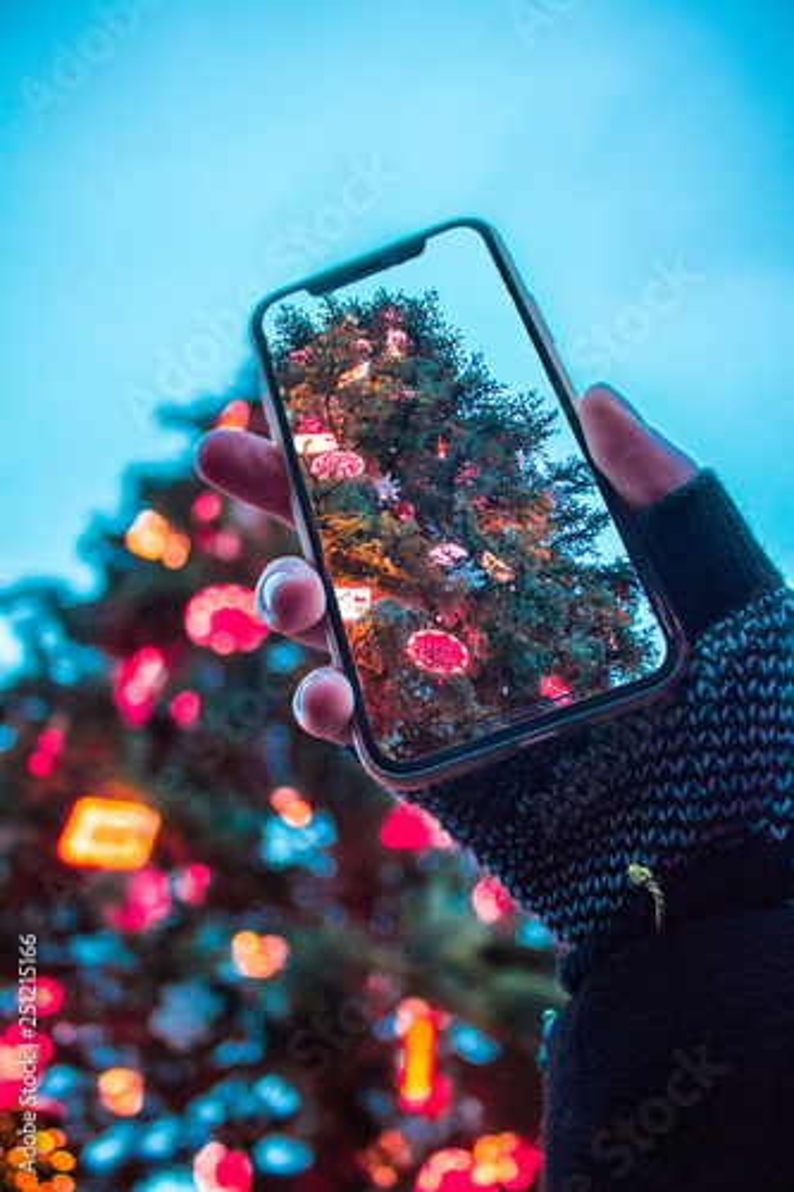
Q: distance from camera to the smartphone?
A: Approximately 200 mm
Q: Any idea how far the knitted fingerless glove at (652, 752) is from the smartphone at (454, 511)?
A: Approximately 76 mm
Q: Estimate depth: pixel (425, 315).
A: Approximately 212 mm
